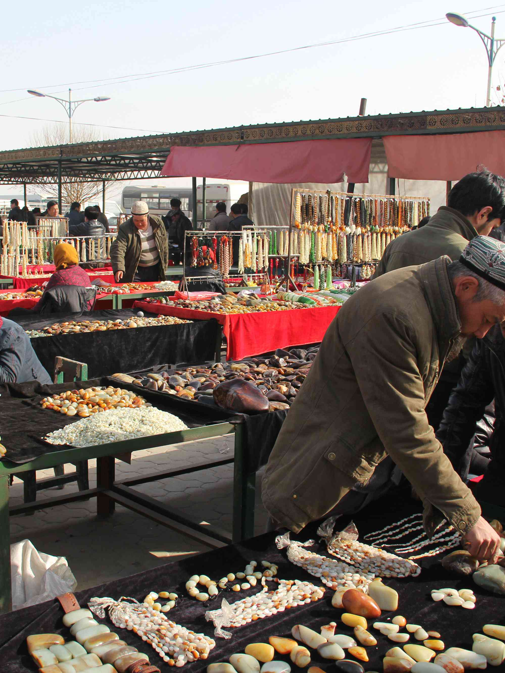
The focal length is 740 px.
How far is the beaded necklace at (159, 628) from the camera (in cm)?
168.4
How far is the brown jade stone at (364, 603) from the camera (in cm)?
177.1
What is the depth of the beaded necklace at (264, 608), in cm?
181.2
